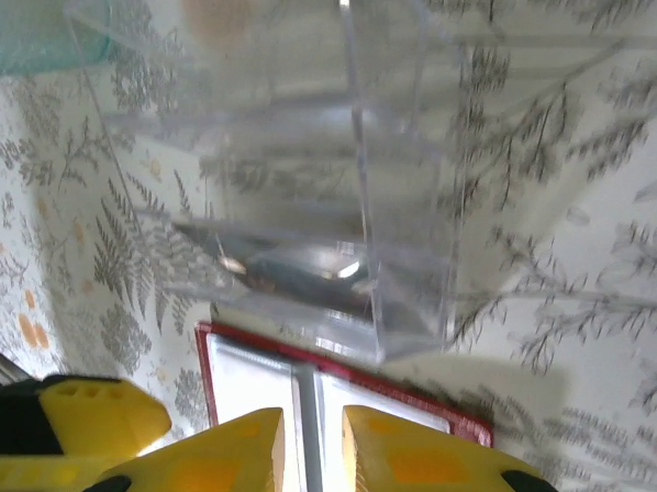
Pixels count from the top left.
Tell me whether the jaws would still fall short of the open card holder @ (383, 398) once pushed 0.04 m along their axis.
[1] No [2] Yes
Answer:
[2] Yes
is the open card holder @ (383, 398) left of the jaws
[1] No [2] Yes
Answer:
[1] No
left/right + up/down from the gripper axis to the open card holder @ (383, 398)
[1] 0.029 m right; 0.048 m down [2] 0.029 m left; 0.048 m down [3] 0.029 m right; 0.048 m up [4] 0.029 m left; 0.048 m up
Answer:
[1] 0.029 m right; 0.048 m down
